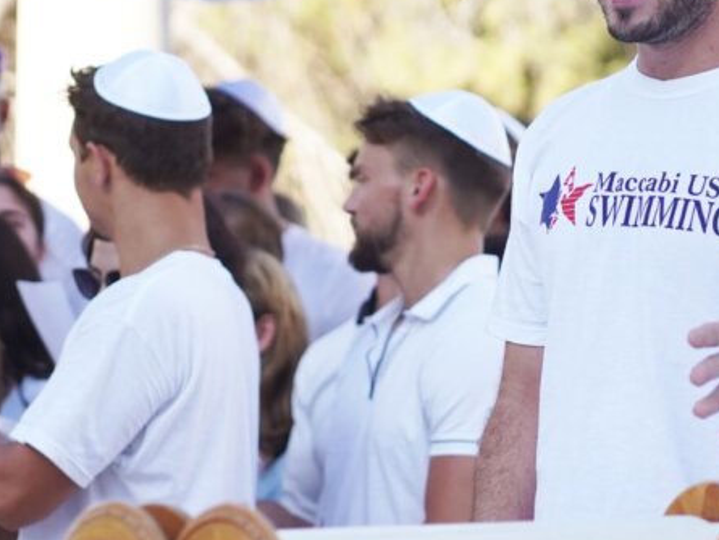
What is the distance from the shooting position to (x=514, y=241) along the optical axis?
4058mm

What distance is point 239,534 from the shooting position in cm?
248

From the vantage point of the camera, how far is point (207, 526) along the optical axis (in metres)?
2.51

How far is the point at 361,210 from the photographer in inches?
215

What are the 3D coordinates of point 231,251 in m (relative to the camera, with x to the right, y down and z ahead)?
(-0.26, -0.04, 5.66)

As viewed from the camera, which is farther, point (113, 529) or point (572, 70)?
point (572, 70)

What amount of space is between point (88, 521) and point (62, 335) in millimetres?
3182

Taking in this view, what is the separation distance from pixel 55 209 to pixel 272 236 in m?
0.89

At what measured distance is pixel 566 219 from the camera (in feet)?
12.8

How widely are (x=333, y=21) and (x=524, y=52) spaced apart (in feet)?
6.77

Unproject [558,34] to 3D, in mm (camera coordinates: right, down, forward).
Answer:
(1400, -1656, 19802)

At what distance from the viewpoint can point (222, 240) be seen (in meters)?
5.57

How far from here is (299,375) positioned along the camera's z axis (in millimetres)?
5837

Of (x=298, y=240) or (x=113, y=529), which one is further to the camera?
(x=298, y=240)

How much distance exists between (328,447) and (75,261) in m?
1.58

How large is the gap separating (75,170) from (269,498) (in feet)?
4.02

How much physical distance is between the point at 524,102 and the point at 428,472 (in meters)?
14.4

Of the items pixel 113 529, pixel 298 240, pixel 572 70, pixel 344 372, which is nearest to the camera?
pixel 113 529

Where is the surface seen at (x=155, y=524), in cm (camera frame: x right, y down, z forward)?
(-18, 23, 252)

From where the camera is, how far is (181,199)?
4754 mm

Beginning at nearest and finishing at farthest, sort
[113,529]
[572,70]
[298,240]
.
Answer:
[113,529], [298,240], [572,70]

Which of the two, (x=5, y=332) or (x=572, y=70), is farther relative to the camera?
(x=572, y=70)

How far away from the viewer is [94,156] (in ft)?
15.7
